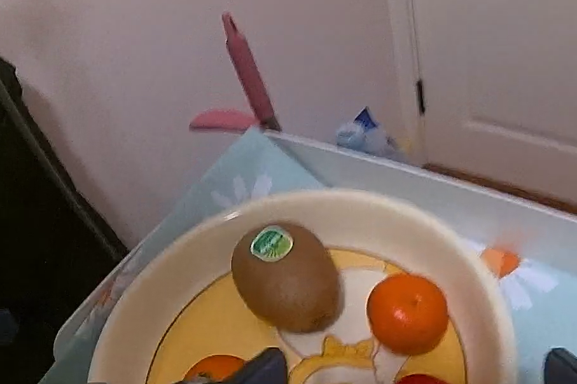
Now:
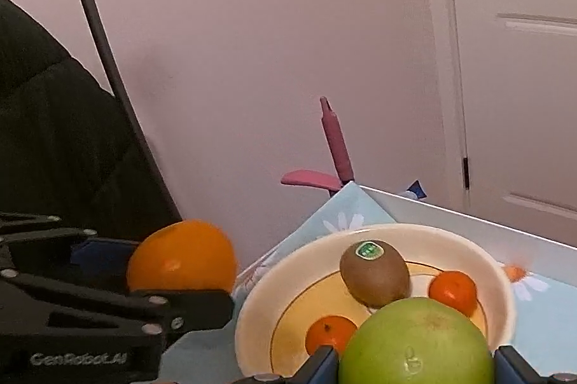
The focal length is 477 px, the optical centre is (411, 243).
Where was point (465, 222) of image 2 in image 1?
[424, 184]
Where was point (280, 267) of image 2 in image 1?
[149, 273]
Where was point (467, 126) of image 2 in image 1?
[421, 45]
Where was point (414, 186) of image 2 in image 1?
[362, 116]
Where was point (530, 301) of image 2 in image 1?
[532, 308]
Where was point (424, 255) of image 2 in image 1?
[365, 239]
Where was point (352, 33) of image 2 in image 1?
out of view
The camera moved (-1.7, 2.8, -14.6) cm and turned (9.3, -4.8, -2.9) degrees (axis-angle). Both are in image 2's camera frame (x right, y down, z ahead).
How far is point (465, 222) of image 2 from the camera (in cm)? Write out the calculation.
Match in image 1: (424, 184)
Lens distortion: small
Without the rotation = (424, 184) rotated by (-9.3, 4.8, 2.9) degrees = (465, 263)
Disparity in y = 263 − 222 = 41 px
Pixels from centre = 263 − 243 = 20 px
Depth = (focal length × move down − pixels from centre × move ahead) / disparity = (477 × 2.8 − 20 × (-14.6)) / 41 = (1335.6 − (-292)) / 41 = 1627.6 / 41 = 39.7 cm
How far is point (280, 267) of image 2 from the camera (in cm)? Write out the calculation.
Match in image 1: (149, 273)
Lens distortion: too large to triangulate
Depth ≈ 38.4 cm
